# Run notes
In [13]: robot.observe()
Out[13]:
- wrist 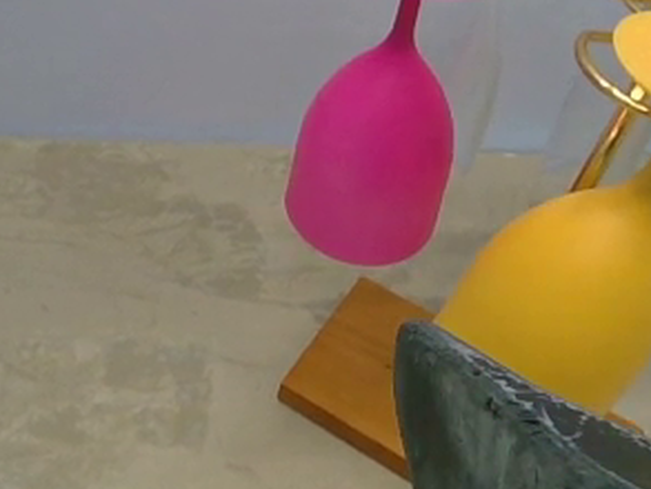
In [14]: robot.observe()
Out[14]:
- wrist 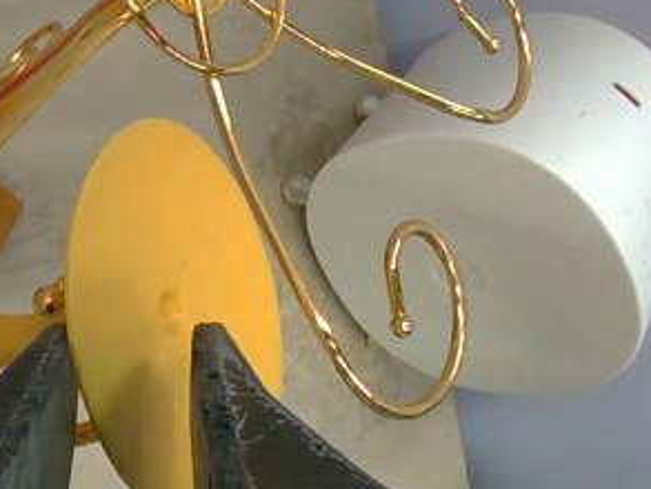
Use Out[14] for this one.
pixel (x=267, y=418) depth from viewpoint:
100 mm
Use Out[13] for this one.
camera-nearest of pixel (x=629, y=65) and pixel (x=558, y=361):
pixel (x=629, y=65)
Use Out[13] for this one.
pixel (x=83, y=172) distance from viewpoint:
694 mm
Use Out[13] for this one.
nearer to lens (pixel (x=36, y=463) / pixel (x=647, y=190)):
pixel (x=647, y=190)
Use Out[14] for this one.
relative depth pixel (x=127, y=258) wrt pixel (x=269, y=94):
-541 mm
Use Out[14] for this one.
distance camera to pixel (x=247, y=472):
84 mm
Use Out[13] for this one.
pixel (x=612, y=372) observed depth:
373 mm
